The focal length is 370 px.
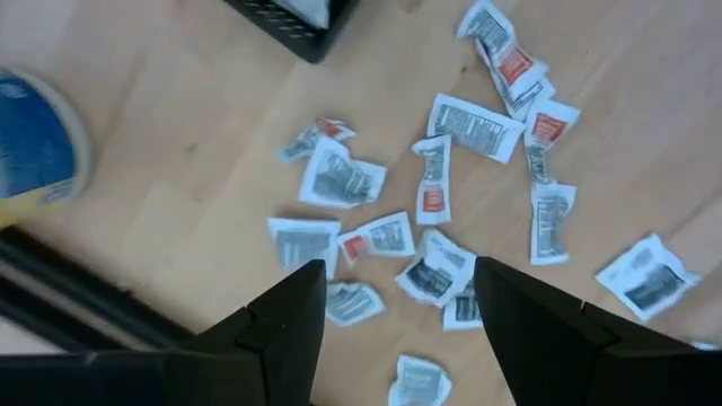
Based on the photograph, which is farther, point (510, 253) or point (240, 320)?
point (510, 253)

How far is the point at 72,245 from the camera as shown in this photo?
0.31 metres

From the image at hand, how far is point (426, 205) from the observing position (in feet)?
0.86

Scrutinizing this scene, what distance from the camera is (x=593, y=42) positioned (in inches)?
8.62

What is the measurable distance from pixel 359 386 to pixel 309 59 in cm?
28.0

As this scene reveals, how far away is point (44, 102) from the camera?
24.4 centimetres

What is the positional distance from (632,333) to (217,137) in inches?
10.27

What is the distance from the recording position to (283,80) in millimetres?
243

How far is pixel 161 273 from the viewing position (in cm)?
30.9

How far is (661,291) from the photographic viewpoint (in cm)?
26.9

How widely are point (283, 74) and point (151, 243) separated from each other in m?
0.18

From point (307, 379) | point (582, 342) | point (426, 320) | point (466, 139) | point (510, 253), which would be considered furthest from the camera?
point (426, 320)

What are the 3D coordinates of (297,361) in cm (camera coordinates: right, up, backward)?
(-1.4, -3.3, -7.7)

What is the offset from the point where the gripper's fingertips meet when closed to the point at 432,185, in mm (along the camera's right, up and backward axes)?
(38, 34, -148)

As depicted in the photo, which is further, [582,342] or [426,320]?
[426,320]

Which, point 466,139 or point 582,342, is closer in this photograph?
point 582,342

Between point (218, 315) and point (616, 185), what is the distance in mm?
328

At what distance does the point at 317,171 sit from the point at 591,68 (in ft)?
0.62

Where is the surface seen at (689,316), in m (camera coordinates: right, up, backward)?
(0.247, -0.083, -0.274)

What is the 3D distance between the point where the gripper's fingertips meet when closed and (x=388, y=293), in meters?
0.19

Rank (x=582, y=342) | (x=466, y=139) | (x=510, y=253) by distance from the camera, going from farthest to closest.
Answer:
(x=510, y=253)
(x=466, y=139)
(x=582, y=342)

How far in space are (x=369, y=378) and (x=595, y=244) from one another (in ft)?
0.71

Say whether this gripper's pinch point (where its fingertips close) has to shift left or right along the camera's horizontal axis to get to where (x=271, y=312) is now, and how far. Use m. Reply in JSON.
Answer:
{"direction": "left", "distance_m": 0.028}

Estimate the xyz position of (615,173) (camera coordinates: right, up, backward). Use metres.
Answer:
(0.170, 0.023, -0.244)

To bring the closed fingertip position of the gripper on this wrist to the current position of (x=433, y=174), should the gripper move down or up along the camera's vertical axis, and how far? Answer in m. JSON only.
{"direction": "up", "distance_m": 0.042}

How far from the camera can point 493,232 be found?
0.875ft

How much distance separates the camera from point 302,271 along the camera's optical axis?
9.6 centimetres
